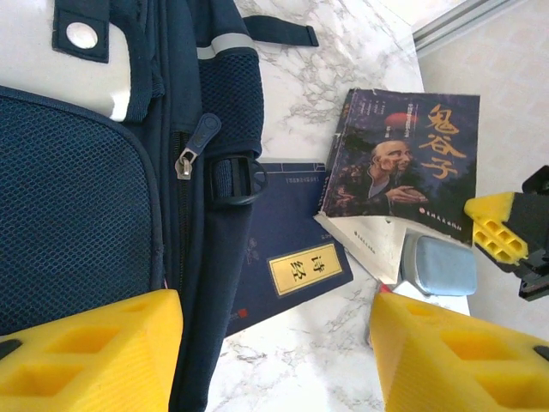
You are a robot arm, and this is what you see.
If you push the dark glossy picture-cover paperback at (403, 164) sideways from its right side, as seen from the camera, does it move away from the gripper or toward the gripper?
toward the gripper
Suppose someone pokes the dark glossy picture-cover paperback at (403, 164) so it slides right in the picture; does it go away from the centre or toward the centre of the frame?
away from the centre
